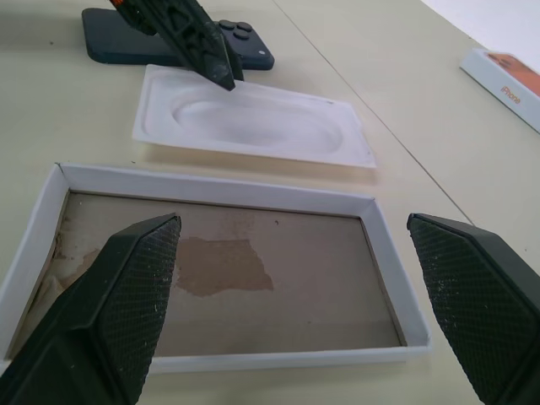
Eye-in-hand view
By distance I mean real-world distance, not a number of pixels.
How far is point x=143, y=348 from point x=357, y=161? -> 22.0 centimeters
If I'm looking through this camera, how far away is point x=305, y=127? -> 27.6 centimeters
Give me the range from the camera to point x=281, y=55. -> 36.5 centimeters
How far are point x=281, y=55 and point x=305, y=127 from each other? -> 13.4 centimeters
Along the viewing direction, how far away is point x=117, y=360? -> 6.1 centimeters
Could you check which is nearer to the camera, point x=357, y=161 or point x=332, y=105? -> point x=357, y=161
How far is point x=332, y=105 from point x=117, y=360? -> 28.6 centimeters
